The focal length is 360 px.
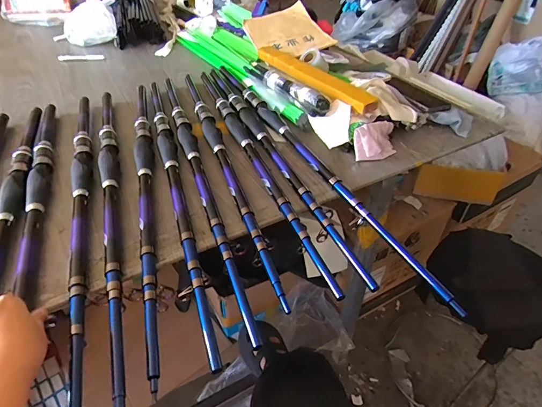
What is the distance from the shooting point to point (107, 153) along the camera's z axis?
0.596m

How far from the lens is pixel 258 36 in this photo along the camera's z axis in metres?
0.981

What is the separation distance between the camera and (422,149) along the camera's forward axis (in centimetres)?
64.1

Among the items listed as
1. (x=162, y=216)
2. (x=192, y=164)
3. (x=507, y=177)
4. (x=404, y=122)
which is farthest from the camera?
(x=507, y=177)

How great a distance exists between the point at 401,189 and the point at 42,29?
134.1 cm

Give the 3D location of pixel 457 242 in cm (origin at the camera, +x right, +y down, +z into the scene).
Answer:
(45.6, 9.5, 86.9)

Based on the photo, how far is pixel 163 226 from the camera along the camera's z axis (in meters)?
0.499

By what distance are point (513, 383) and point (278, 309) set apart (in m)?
0.784

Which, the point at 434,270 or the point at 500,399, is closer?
the point at 434,270

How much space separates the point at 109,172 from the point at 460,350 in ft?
3.921

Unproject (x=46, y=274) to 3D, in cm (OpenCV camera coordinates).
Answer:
(-27.7, 8.8, 44.0)

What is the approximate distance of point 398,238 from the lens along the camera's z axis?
1061 mm

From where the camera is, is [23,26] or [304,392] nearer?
[304,392]

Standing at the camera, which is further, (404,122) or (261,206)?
(404,122)

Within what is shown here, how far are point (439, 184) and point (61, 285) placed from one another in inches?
44.95

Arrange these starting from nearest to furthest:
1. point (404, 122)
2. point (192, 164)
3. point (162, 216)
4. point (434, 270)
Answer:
point (162, 216) < point (192, 164) < point (404, 122) < point (434, 270)

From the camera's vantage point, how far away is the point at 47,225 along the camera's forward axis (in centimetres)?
50.9

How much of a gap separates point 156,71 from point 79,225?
57.7 centimetres

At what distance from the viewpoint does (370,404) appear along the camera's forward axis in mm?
1059

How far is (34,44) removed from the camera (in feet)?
3.613

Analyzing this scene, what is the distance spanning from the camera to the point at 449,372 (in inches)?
44.79

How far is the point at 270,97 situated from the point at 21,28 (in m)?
1.048

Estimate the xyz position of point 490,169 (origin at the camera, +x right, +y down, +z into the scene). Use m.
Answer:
(0.650, -0.101, 1.053)
